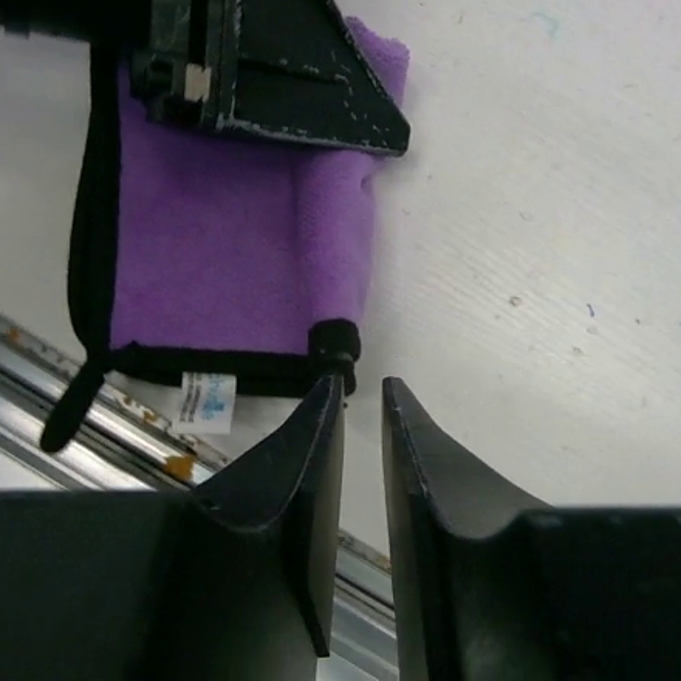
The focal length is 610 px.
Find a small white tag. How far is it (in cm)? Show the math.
Position in the image: (208, 393)
Opposite edges: (201, 433), (207, 373)
Apparent span = sqrt((207 - 201)^2 + (433 - 373)^2) = 60 px
Physical span: about 2.2 cm
Depth = focal length * physical span / apparent span = 610 * 2.2 / 60 = 22.4 cm
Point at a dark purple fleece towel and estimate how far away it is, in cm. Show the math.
Position in the image: (246, 236)
Opposite edges: (119, 221), (371, 231)
Apparent span = sqrt((371 - 119)^2 + (231 - 221)^2) = 252 px
Physical span: about 9.4 cm
Depth = focal length * physical span / apparent span = 610 * 9.4 / 252 = 22.8 cm
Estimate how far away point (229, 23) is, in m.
0.181
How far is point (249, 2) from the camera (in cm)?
19.3
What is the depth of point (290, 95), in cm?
20.9
